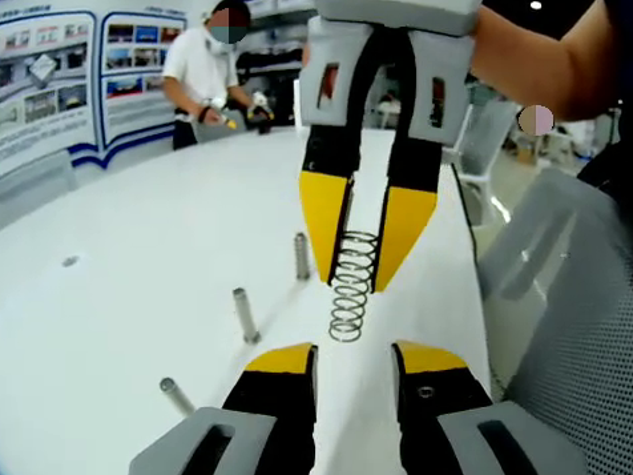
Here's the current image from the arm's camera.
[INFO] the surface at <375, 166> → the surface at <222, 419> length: 78 centimetres.
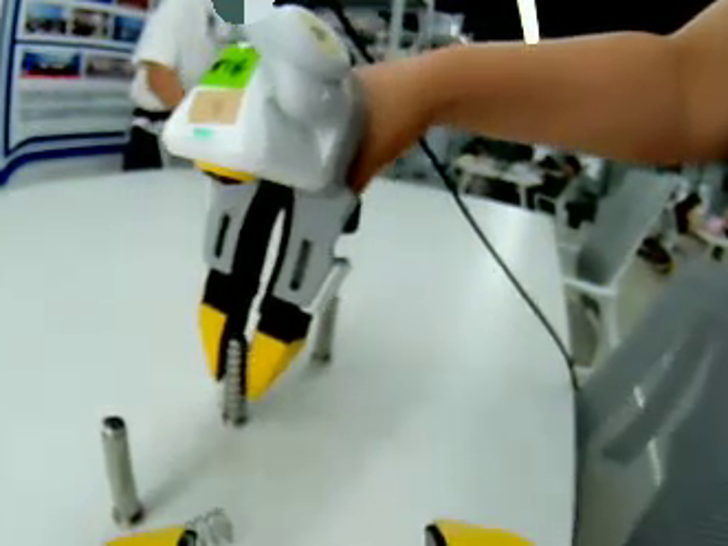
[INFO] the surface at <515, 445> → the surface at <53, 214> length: 78 centimetres.
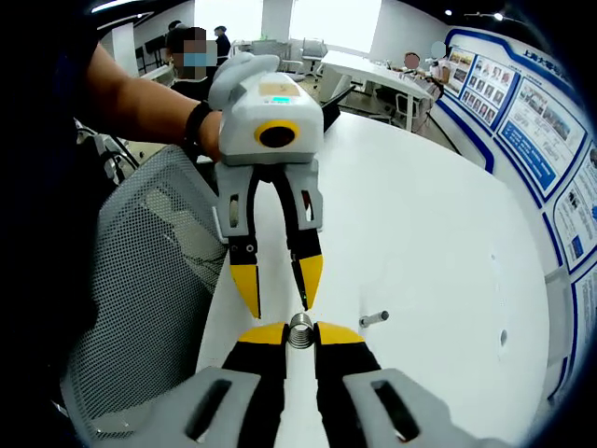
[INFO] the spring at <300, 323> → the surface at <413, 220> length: 33 centimetres.
